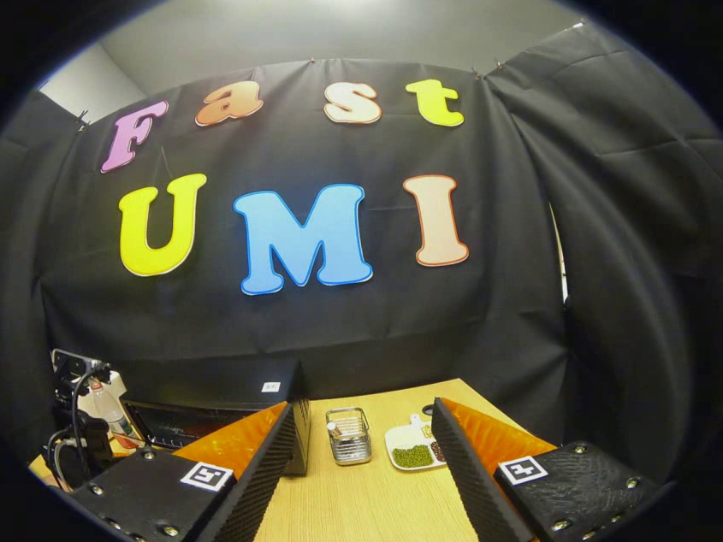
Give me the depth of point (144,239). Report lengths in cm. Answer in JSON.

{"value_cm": 60.5}

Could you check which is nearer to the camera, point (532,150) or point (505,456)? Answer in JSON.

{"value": "point (505,456)"}

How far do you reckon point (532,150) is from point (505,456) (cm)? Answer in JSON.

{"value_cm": 99.8}

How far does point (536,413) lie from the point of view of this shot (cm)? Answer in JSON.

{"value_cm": 64.6}

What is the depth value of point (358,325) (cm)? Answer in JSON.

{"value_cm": 68.3}

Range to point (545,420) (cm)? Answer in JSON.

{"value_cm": 63.6}

